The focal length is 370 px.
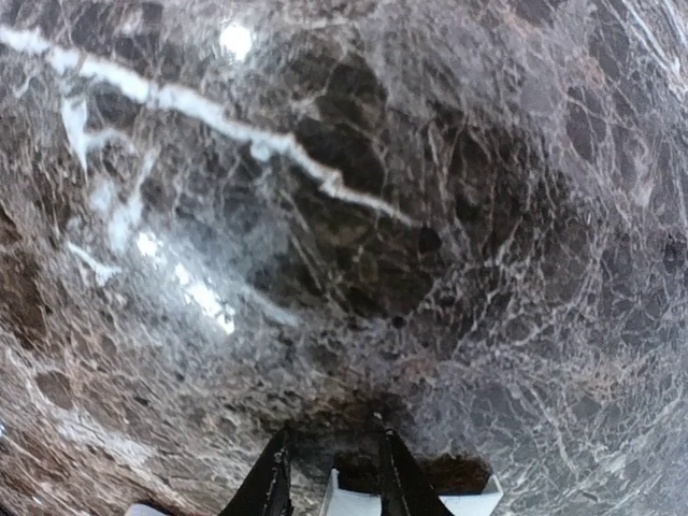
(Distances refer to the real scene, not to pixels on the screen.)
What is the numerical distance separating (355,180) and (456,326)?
0.043 m

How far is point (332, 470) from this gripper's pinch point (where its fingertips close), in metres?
0.011

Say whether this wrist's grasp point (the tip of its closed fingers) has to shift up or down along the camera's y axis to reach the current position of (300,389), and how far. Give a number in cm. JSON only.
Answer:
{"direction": "up", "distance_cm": 1.8}

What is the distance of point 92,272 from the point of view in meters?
0.083

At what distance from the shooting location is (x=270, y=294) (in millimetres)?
84

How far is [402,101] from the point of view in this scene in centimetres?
7.5

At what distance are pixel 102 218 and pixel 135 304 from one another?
2.4 cm

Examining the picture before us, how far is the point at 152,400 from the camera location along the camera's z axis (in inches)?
3.61

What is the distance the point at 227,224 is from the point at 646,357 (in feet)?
0.454

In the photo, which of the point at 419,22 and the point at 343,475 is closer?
the point at 419,22

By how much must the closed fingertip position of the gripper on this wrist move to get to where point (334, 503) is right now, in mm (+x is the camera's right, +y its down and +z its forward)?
(0, 24, 3)

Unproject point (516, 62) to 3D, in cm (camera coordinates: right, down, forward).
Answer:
(4.4, -4.7, 7.2)

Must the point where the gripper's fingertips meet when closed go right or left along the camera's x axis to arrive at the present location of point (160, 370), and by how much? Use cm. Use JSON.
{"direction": "left", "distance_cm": 4.7}

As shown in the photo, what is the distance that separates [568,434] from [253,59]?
14.4 centimetres

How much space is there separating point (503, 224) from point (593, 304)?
4.0 cm

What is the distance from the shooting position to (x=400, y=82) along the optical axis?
0.074 metres

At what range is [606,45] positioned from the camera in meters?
0.070

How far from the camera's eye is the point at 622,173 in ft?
0.256

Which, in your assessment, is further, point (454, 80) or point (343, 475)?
point (343, 475)

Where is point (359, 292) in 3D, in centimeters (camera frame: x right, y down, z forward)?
(0.6, 0.8, 8.5)

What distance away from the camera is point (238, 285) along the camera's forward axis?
0.275ft

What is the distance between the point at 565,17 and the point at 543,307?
0.256 ft

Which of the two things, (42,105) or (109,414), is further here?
(109,414)

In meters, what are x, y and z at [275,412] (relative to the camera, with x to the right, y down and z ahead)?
(-0.016, 0.041, 0.092)

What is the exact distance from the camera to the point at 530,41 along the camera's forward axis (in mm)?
71
